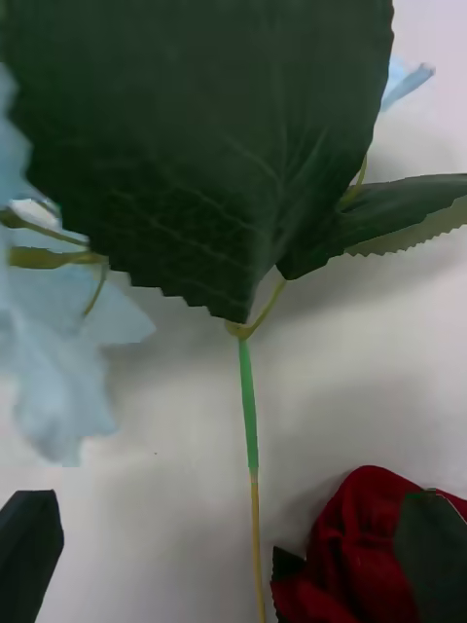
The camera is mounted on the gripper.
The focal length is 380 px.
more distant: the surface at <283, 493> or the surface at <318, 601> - the surface at <283, 493>
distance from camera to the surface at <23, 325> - 0.145 metres
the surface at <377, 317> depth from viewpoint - 0.172 metres
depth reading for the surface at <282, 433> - 0.165 metres
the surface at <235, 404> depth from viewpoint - 0.162 metres
